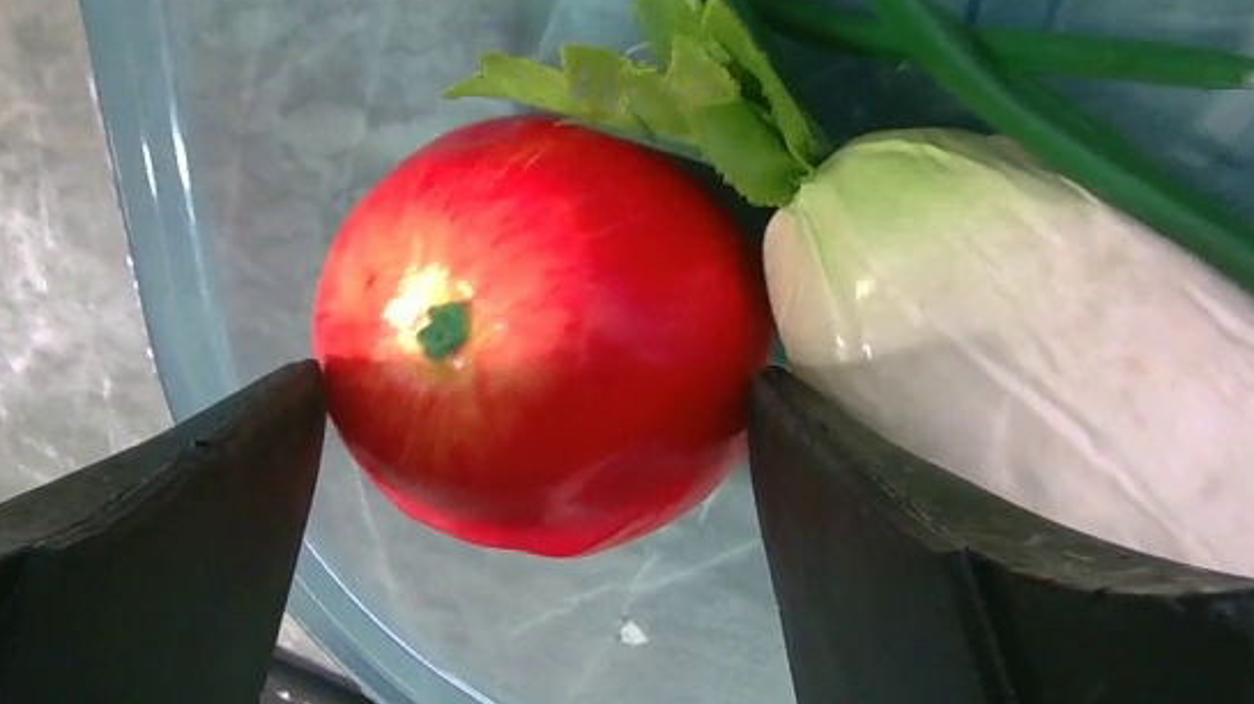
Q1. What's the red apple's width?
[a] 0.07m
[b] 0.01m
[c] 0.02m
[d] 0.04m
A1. a

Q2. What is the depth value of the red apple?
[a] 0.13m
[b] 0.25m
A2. a

